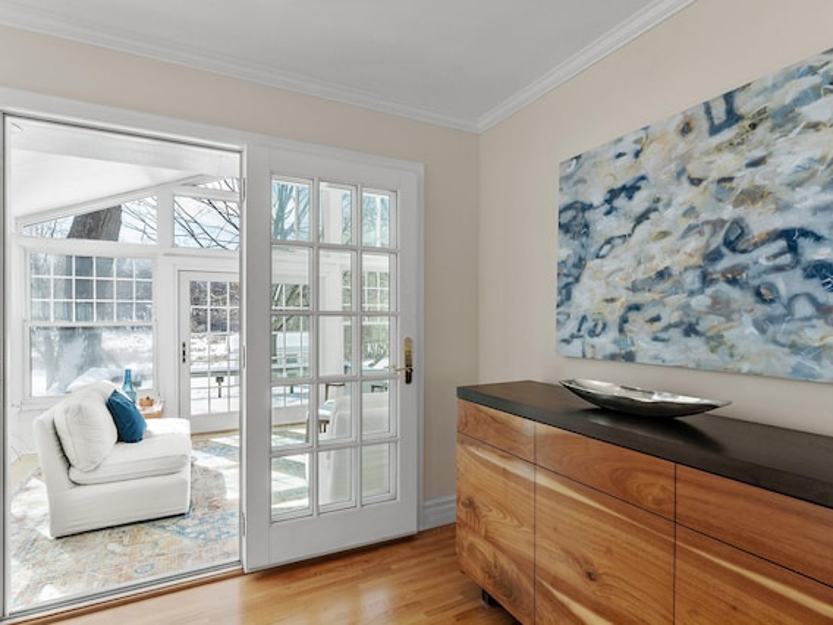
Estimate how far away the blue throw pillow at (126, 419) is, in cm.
317.6
